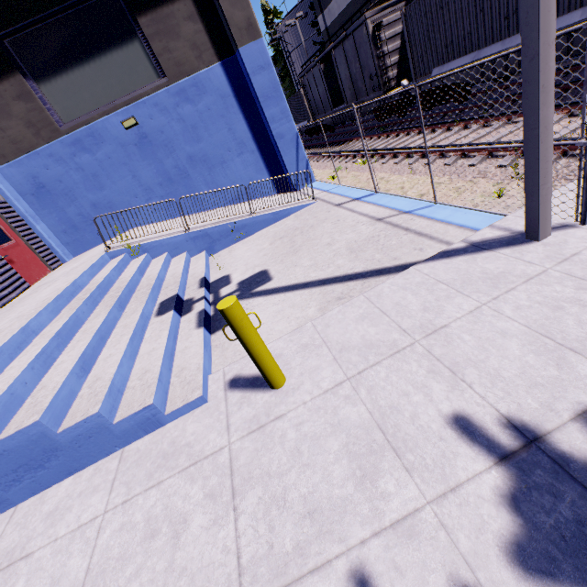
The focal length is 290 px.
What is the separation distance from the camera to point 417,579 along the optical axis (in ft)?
5.47

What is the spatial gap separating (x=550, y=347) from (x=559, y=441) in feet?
2.78

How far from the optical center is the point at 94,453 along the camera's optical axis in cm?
348

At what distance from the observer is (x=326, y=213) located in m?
8.16

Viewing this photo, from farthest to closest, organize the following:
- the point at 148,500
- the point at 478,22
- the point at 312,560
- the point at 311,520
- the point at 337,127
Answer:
the point at 337,127
the point at 478,22
the point at 148,500
the point at 311,520
the point at 312,560

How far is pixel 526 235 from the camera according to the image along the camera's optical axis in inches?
145

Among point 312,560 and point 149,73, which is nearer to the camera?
point 312,560

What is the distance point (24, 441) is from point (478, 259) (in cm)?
569

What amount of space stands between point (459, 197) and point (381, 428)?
16.8 ft

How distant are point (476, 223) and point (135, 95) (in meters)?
11.4

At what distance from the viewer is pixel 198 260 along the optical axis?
28.2ft

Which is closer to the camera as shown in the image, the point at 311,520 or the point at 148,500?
the point at 311,520

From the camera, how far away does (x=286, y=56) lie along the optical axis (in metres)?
36.7

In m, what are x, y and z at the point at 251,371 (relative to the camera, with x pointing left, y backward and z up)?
(0.53, -3.76, -0.99)

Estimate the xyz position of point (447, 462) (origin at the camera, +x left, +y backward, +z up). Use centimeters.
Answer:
(-108, -207, -119)

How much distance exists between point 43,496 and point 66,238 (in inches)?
419

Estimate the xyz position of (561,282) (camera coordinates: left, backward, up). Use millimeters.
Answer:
(-2687, -2939, 115)

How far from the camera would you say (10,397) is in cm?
348

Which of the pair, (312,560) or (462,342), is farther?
(462,342)

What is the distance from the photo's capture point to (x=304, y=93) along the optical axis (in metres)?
23.4

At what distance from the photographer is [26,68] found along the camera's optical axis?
30.1ft

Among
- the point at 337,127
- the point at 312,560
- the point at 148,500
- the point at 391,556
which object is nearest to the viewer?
the point at 391,556

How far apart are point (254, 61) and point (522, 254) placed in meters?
10.8
